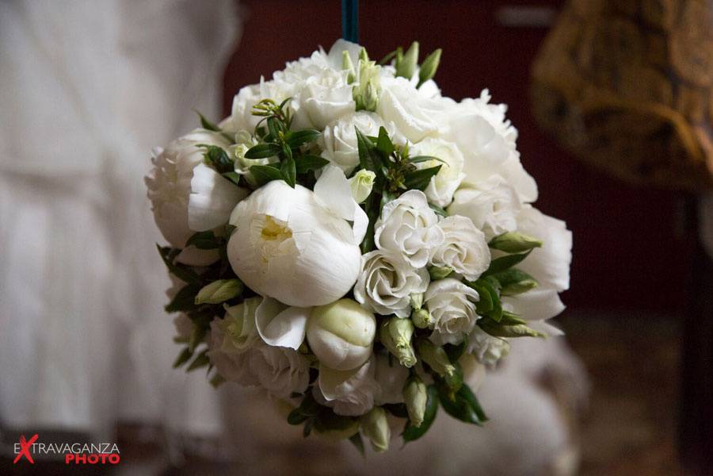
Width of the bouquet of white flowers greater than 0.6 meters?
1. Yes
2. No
2.
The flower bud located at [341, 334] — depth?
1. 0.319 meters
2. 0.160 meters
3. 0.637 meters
3.
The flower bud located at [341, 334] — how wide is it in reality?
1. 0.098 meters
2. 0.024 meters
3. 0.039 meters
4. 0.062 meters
3.
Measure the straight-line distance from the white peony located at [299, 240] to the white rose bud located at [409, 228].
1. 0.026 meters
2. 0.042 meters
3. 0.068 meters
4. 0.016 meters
3.
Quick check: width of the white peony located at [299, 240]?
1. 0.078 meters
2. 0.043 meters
1.
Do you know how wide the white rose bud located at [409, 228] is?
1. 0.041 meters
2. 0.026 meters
1.
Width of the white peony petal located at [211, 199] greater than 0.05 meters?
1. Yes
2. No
2.
